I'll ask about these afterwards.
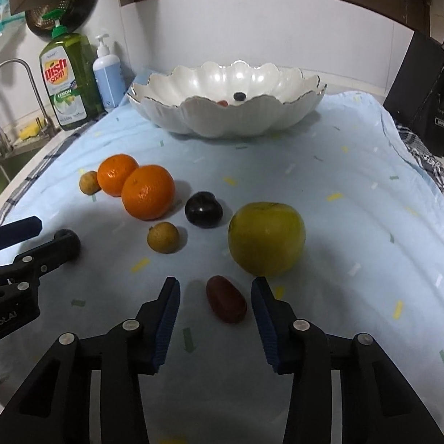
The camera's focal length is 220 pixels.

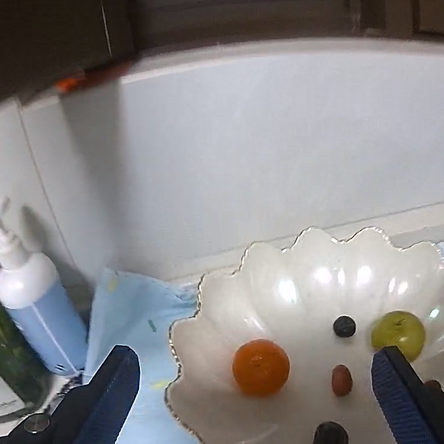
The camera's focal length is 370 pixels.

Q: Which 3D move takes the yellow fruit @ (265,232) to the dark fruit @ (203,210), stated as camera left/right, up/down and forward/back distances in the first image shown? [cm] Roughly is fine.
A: left 4 cm; up 1 cm; forward 4 cm
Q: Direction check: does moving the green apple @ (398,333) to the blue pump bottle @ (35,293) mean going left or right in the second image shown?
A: left
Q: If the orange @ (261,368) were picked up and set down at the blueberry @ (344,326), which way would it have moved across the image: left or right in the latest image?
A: right
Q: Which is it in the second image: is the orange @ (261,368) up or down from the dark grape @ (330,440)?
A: up
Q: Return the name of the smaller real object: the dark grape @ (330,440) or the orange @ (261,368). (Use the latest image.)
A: the dark grape
